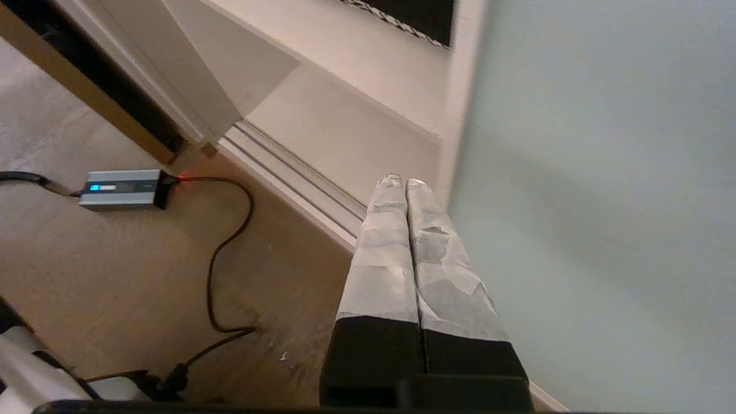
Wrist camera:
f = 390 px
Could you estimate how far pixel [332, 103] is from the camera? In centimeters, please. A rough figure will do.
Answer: Approx. 103 centimeters.
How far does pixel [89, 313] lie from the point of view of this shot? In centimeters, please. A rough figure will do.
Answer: Approx. 96 centimeters.
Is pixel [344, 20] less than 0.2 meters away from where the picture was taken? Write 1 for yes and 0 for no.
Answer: 0
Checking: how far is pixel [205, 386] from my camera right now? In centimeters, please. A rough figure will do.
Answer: Approx. 88 centimeters.
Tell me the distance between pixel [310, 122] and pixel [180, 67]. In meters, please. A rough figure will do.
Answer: Approx. 0.33 meters.
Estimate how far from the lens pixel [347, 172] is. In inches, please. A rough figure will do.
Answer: Approx. 38 inches.
